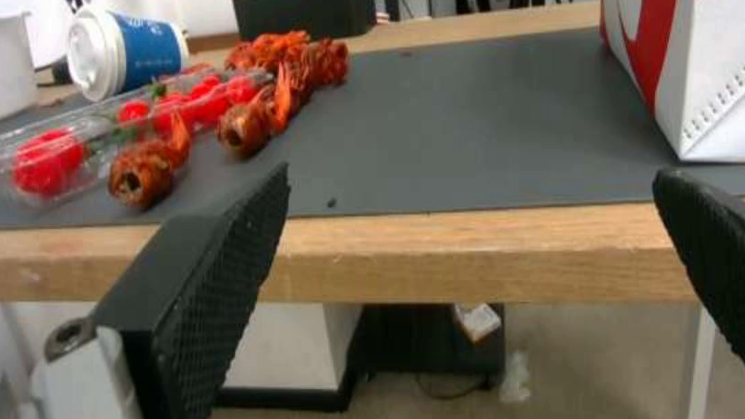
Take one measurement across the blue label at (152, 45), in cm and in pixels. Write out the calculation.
Real span ≈ 7.2 cm
Opposite edges: (125, 50), (178, 42)
Span in pixels = √((178 − 125)² + (50 − 42)²) = 54 px
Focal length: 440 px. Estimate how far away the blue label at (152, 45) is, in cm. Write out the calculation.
Distance = focal length × real span ÷ span in pixels = 440 × 7.2 ÷ 54 = 58.7 cm
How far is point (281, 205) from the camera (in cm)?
11.8
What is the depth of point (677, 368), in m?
1.175
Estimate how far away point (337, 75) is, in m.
0.486
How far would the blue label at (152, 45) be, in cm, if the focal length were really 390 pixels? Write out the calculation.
Distance = focal length × real span ÷ span in pixels = 390 × 7.2 ÷ 54 = 52.0 cm
